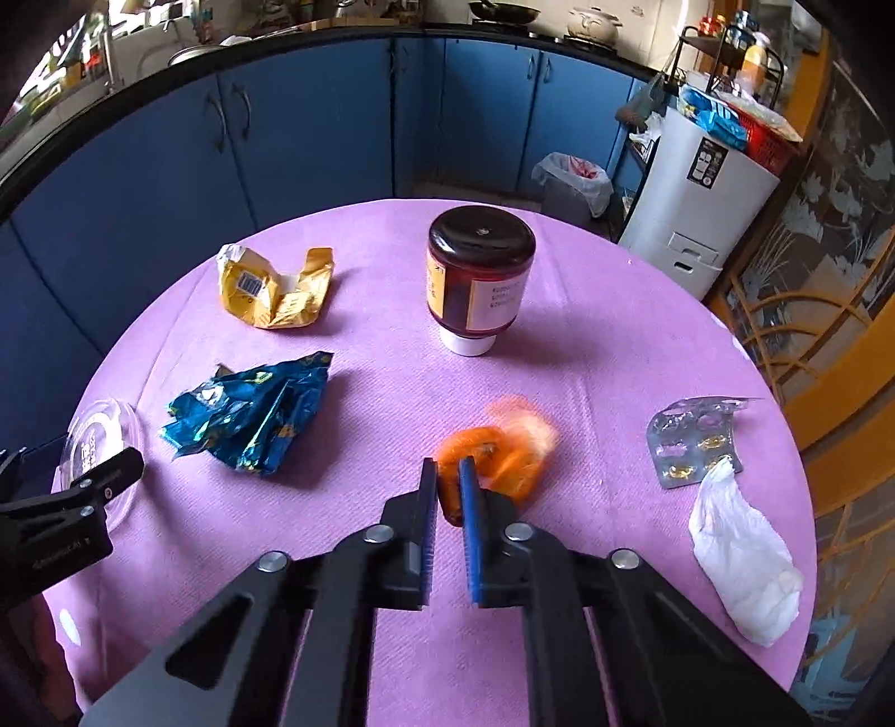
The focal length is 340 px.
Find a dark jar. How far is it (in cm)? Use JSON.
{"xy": [479, 274], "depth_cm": 12.1}
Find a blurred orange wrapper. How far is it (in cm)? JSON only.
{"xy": [504, 448], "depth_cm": 14.1}
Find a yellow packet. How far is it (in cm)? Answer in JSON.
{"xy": [269, 291], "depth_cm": 17.2}
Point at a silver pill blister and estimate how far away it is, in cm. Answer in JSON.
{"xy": [694, 437], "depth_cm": 15.2}
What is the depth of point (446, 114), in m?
1.12
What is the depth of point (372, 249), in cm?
22.0
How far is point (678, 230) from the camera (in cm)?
73.5
